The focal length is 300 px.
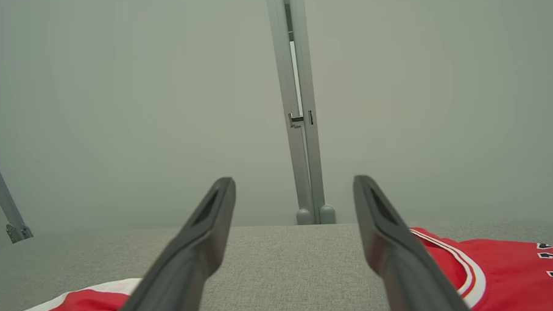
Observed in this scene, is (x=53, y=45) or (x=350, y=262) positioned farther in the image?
(x=53, y=45)

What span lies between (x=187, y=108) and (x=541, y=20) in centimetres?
73.7

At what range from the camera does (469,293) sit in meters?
0.252

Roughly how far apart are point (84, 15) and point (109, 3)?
0.068m

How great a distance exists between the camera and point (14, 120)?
2.529ft

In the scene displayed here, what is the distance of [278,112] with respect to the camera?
672 millimetres

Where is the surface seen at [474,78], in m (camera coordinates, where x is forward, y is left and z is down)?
(0.587, -0.399, -0.156)

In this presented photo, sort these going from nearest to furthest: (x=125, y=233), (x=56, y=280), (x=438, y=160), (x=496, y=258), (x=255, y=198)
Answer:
1. (x=496, y=258)
2. (x=56, y=280)
3. (x=125, y=233)
4. (x=438, y=160)
5. (x=255, y=198)

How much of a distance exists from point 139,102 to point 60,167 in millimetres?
311

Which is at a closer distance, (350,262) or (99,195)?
(350,262)

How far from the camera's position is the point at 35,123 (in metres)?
0.764

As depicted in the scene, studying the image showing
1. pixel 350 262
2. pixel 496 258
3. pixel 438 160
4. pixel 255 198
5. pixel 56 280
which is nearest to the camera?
pixel 496 258

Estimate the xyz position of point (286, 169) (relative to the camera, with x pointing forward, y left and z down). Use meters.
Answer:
(0.713, -0.024, 0.034)

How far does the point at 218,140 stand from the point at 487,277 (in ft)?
1.891

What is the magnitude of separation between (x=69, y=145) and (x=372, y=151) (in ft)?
2.489

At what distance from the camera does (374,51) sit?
601mm

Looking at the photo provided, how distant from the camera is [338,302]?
0.301 metres

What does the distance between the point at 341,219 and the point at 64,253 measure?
56.8 centimetres

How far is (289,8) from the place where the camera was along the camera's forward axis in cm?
60.5

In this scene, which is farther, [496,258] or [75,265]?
[75,265]

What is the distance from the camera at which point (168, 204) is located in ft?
2.580

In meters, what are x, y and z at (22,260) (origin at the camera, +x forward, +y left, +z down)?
(0.476, 0.415, 0.171)

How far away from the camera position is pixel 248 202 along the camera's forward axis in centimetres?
75.6
